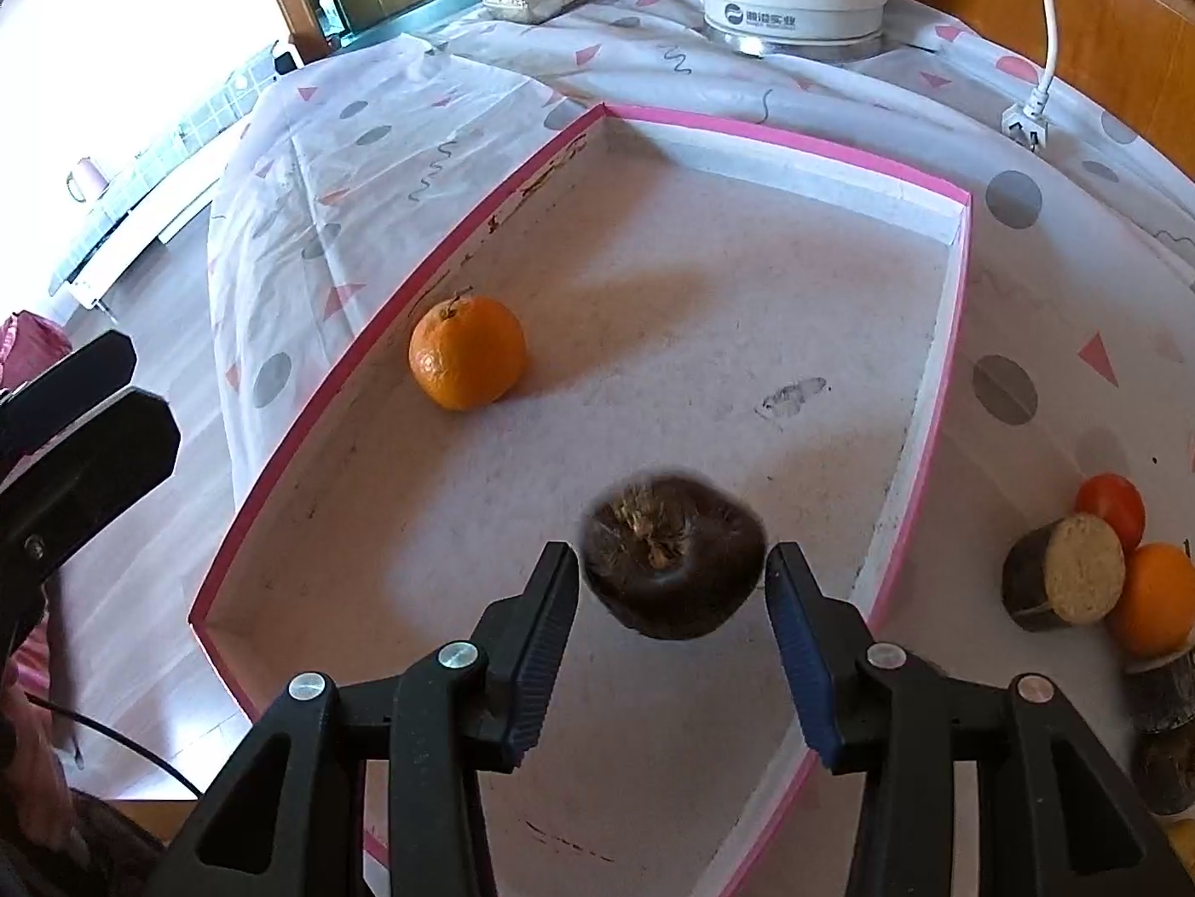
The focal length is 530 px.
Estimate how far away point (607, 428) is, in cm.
17.3
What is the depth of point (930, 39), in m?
0.31
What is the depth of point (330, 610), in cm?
14.7
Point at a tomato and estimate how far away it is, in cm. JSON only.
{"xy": [1105, 495], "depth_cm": 12.9}
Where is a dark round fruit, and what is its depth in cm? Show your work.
Location: (670, 549)
Endpoints: (611, 612), (728, 496)
Apparent size = sqrt((728 - 611)^2 + (612 - 496)^2) = 165 px
True size ≈ 3.7 cm
Distance = focal length * true size / apparent size = 530 * 3.7 / 165 = 11.9 cm
